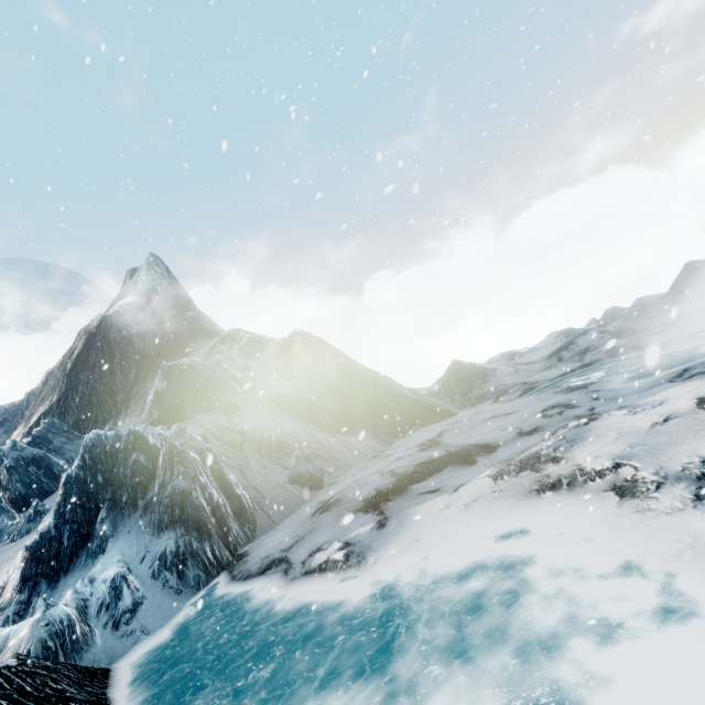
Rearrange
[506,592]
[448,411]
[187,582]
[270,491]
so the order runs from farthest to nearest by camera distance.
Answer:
[448,411]
[270,491]
[187,582]
[506,592]

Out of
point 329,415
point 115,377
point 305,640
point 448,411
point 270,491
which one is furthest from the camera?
point 115,377

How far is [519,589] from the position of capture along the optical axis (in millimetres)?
4676

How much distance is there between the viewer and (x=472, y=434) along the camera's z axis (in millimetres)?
14531

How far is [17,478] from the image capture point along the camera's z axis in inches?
874

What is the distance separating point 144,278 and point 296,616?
50.7 m

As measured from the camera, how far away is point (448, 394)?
34938 millimetres

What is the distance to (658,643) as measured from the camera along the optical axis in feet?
10.6

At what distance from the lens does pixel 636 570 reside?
4027 mm

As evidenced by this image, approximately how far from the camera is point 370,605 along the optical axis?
5746 millimetres

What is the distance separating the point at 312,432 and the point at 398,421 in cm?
616

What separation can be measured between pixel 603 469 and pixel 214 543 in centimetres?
1072

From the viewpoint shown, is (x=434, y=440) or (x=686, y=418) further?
(x=434, y=440)

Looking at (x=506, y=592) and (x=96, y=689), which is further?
(x=96, y=689)

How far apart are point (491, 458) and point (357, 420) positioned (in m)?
11.6

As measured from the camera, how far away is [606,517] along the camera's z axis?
5.13 meters

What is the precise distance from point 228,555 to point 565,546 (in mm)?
9642

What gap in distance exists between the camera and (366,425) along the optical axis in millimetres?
20750

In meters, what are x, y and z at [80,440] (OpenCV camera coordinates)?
(-21.27, 6.86, 27.61)

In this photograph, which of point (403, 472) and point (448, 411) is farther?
point (448, 411)

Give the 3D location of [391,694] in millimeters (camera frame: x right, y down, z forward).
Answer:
(439, 3841, 3959)

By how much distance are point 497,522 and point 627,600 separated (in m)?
2.74

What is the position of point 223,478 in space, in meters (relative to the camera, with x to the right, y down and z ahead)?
(-5.16, 5.03, 14.05)
